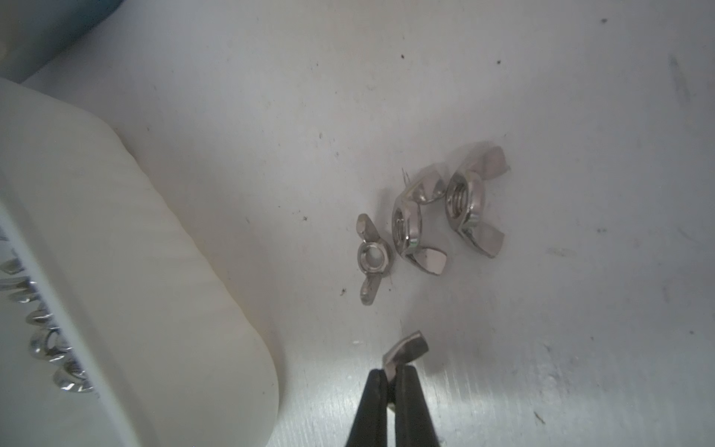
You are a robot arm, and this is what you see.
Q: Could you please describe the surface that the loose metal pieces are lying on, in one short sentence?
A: They are lying on a flat, pale grey-white surface with small specks and scuff marks.
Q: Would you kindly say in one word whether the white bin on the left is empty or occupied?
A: Occupied
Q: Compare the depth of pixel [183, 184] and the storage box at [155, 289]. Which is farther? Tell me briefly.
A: That's pixel [183, 184].
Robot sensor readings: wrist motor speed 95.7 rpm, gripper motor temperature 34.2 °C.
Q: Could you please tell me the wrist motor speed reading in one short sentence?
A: The wrist motor speed is 95.7 rpm.
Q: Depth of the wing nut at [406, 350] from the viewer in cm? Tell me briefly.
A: Roughly 10.3 cm from the viewpoint.
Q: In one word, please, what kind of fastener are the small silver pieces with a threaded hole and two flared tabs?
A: Wingnut
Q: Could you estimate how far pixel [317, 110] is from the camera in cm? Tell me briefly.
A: About 11.8 cm.
